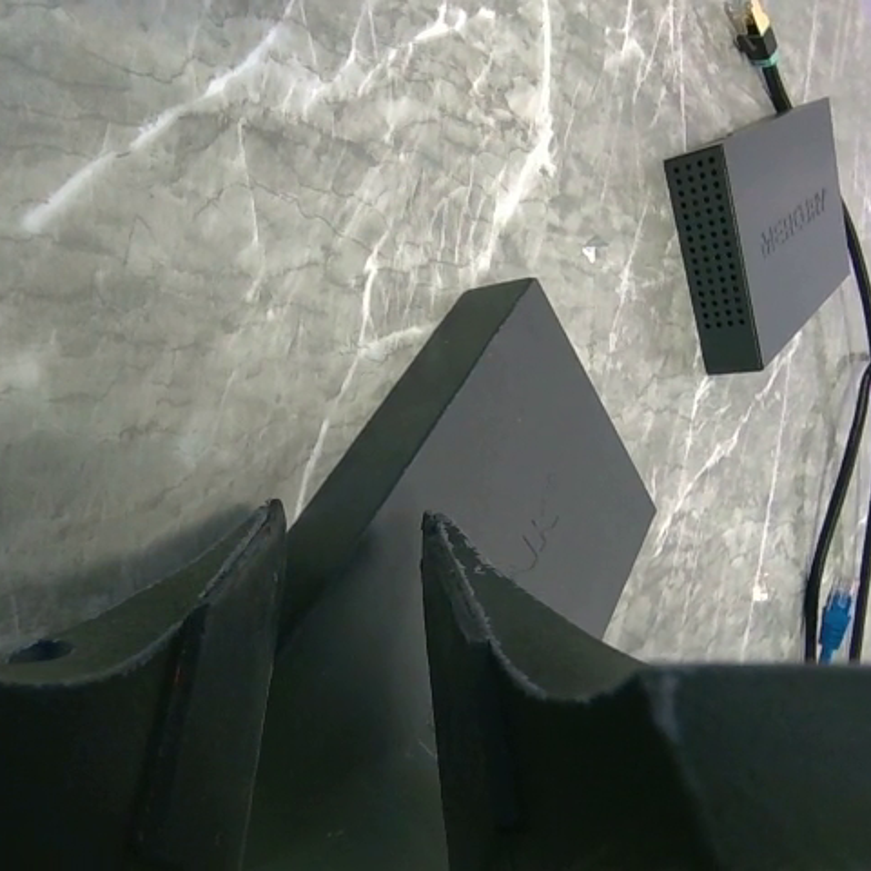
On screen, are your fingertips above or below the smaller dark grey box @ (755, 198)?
below
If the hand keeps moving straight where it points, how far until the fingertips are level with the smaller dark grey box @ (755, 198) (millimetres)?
about 199 millimeters
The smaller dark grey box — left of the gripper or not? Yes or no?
no
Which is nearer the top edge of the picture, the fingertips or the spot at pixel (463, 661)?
the fingertips
